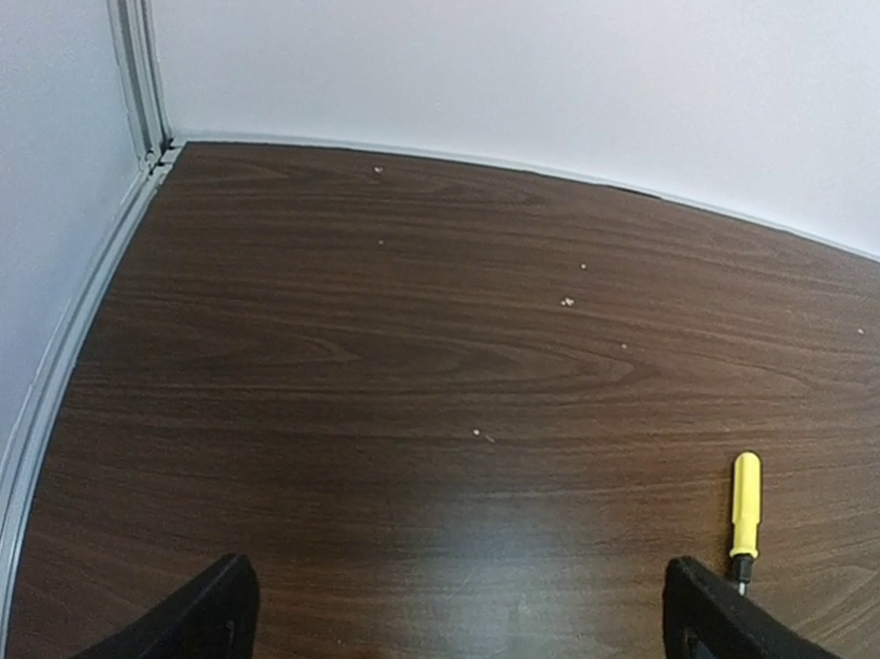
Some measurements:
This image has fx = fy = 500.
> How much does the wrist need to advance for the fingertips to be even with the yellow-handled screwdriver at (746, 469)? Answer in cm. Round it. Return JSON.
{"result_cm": 18}
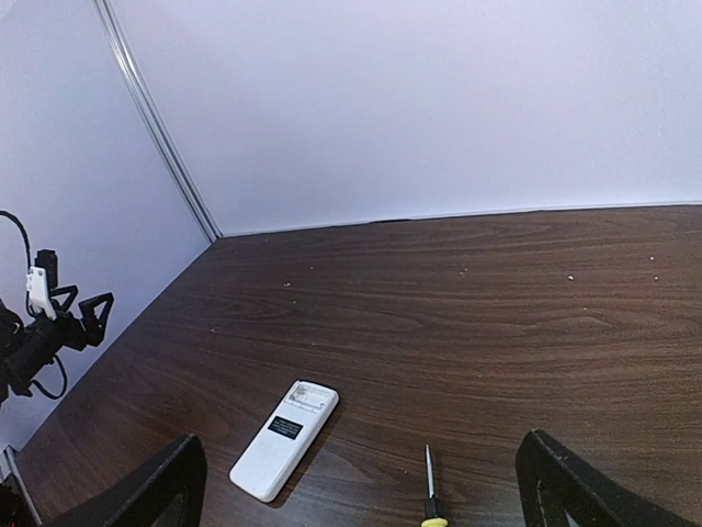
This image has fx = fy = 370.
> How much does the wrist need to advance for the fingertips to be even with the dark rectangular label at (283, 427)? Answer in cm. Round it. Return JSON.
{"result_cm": 17}
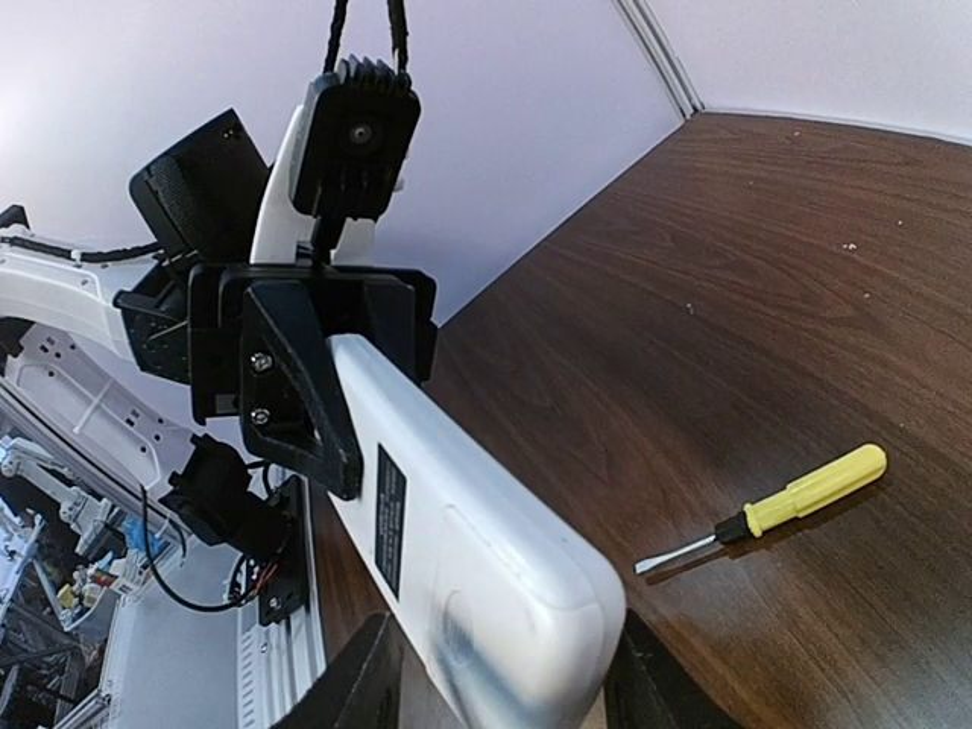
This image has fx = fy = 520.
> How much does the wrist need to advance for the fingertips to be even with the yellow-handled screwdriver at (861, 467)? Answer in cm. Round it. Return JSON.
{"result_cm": 11}
